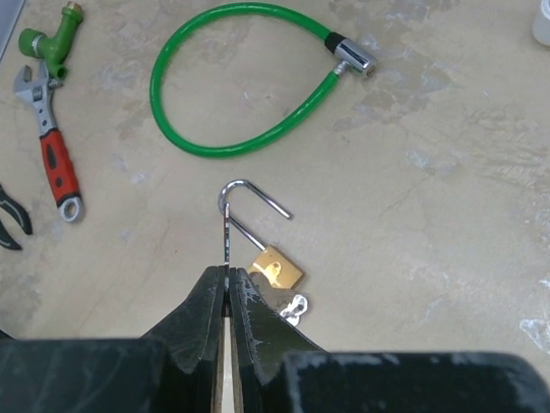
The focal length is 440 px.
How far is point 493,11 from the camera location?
425 millimetres

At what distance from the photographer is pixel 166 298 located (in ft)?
1.562

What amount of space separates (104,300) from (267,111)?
28.7 centimetres

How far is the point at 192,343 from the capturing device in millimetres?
80

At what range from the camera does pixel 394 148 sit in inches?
16.93

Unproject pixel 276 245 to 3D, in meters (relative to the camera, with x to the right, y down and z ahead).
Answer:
(0.000, 0.039, 0.449)

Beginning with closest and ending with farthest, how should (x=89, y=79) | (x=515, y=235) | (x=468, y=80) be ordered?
(x=515, y=235) < (x=468, y=80) < (x=89, y=79)

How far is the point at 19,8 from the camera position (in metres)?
0.675

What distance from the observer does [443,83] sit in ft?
1.400

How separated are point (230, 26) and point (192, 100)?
97 mm

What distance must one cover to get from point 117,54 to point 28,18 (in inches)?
7.87

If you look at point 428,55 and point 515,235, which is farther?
point 428,55

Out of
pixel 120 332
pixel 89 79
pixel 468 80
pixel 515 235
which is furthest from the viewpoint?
pixel 89 79

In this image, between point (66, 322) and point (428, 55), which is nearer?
point (428, 55)

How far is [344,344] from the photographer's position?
41.2 cm

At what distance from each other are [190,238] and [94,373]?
45.6 cm

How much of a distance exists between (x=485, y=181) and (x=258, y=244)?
21.5cm

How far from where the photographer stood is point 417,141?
42.4 cm

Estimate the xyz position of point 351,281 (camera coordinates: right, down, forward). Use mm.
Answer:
(70, 70, 420)

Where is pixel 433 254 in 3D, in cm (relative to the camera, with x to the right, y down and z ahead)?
(13.8, 4.3, 40.3)

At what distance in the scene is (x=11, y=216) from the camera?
569mm

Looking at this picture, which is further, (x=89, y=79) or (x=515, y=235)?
(x=89, y=79)

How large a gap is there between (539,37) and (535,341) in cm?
25.3
